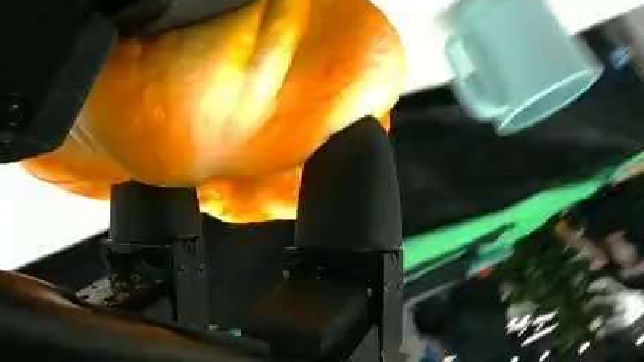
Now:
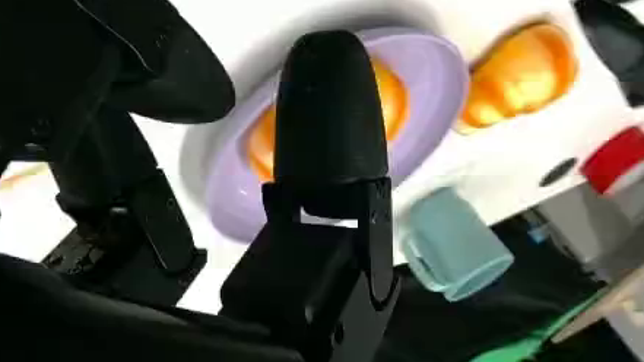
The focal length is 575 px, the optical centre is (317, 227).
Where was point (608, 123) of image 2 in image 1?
out of view
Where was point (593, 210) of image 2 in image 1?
out of view
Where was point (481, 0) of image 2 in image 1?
out of view
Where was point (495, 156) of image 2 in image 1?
out of view
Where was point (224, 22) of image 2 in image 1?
out of view
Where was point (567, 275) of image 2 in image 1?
out of view
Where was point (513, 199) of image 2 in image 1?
out of view
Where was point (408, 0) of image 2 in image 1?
out of view
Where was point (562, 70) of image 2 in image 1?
out of view
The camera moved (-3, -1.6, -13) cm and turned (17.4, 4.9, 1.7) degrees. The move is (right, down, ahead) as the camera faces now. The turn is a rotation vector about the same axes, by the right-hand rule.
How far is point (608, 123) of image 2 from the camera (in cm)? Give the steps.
Same point in image 1: out of view, so can't triangulate
Estimated depth: about 67.2 cm
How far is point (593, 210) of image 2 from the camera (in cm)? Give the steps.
Same point in image 1: out of view, so can't triangulate
Estimated depth: about 214.8 cm
